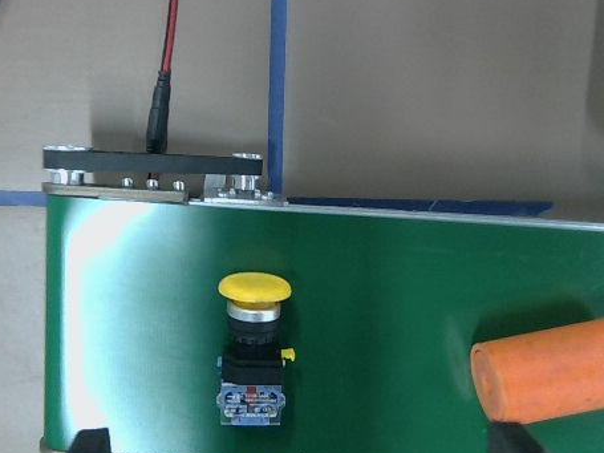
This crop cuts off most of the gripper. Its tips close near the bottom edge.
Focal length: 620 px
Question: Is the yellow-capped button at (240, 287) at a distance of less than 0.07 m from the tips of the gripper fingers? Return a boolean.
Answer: false

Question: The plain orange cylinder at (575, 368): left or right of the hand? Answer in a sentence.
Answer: Aligning the TCP with the plain orange cylinder at (575, 368) requires a shift to the right.

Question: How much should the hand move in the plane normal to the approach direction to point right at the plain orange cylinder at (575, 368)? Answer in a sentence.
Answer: To line the gripper up with the plain orange cylinder at (575, 368) in its own frame, it should move 0.162 m to the right and 0.042 m down.

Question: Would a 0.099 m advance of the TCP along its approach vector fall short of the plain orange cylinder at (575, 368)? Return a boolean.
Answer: true

